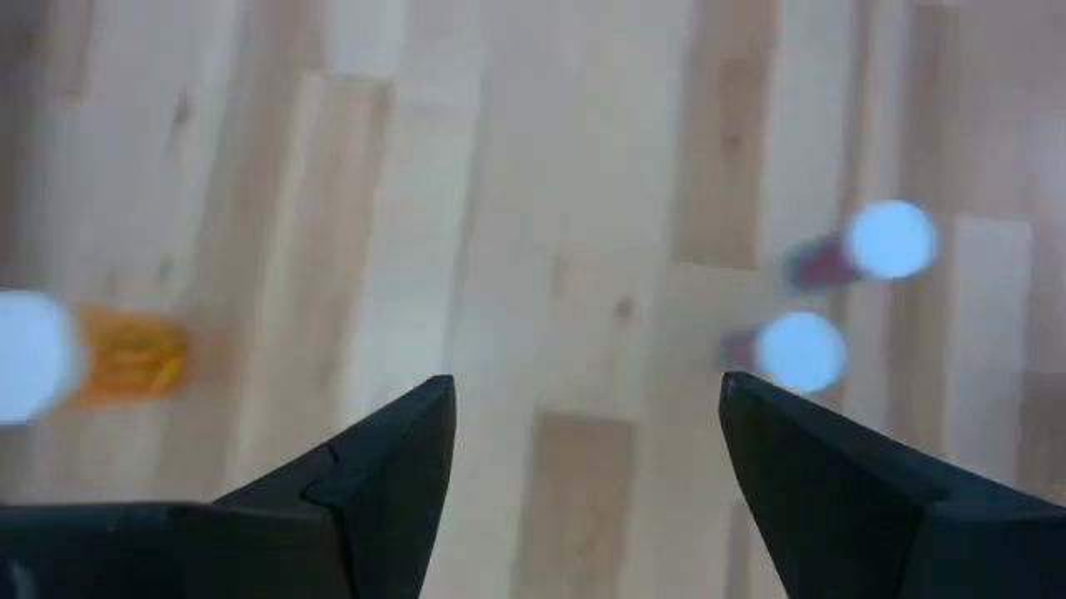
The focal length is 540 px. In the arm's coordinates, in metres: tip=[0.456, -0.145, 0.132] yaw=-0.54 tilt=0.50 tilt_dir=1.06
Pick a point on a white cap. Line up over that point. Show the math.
White cap: at (42, 360)
Going straight down, the gripper lands at: (568, 393)
Error right in the picture: about -0.181 m
Error up in the picture: about 0.012 m
Picture right, in the arm's axes = (cos(yaw), sin(yaw)) = (cos(-0.54), sin(-0.54)) = (0.858, -0.514)
Picture up, in the arm's axes = (-sin(yaw), cos(yaw)) = (0.514, 0.858)
Move = error right * picture right + error up * picture up = -0.181 * (0.858, -0.514) + 0.012 * (0.514, 0.858) = (-0.149, 0.103) m
New position = tip + move = (0.456, -0.145) + (-0.149, 0.103) = (0.307, -0.042) m
Distance to move = sqrt((-0.149)^2 + 0.103^2) = 0.181 m
Lined up before the move (within 0.02 m)? 0.181 >= 0.02, so no
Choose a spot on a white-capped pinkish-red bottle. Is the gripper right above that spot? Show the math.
White-capped pinkish-red bottle: at (883, 248)
Going straight down, the gripper lands at: (568, 393)
Error right in the picture: about 0.105 m
Error up in the picture: about 0.048 m
Picture right, in the arm's axes = (cos(yaw), sin(yaw)) = (cos(-0.54), sin(-0.54)) = (0.858, -0.514)
Picture up, in the arm's axes = (-sin(yaw), cos(yaw)) = (0.514, 0.858)
Move = error right * picture right + error up * picture up = 0.105 * (0.858, -0.514) + 0.048 * (0.514, 0.858) = (0.115, -0.013) m
New position = tip + move = (0.456, -0.145) + (0.115, -0.013) = (0.571, -0.158) m
Distance to move = sqrt(0.115^2 + (-0.013)^2) = 0.116 m
Lined up (within 0.02 m)? 0.116 >= 0.02, so no
